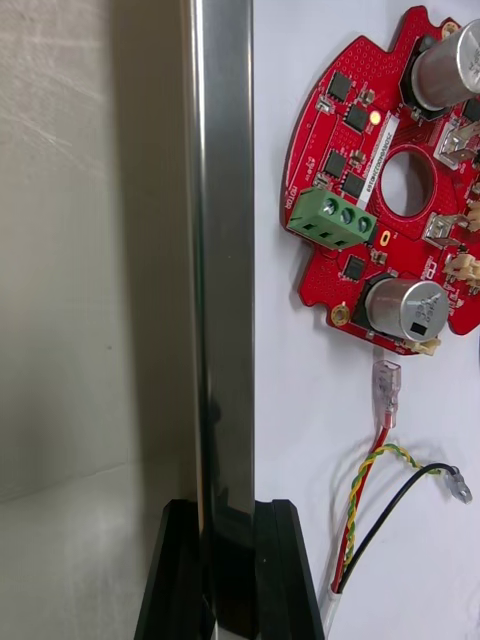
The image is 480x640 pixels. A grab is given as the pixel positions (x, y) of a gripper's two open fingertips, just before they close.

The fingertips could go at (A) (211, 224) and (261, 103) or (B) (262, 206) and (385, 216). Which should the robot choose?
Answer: B

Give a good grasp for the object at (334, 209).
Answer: [[302, 276], [350, 169]]

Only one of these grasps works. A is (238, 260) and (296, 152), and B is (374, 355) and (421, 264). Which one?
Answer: B

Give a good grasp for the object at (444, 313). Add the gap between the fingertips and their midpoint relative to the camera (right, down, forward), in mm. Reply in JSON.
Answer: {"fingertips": [[385, 371], [409, 241]], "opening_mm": 40, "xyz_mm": [50, -4, 119]}

